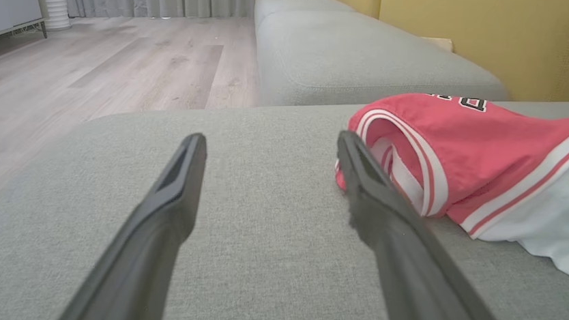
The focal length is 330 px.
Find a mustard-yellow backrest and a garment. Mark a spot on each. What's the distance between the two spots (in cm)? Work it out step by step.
Mustard-yellow backrest: at (561, 9), depth ≈ 70.1 cm
Garment: at (537, 183), depth ≈ 24.8 cm
Offset in the image plane ≈ 51.5 cm
Depth offset = 70.1 - 24.8 = 45.3 cm
Distance = √(offset in the image plane² + depth offset²) = √(51.5² + 45.3²) = 68.6 cm
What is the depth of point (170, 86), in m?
1.709
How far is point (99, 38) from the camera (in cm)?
272.0
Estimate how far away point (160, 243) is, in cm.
7.1
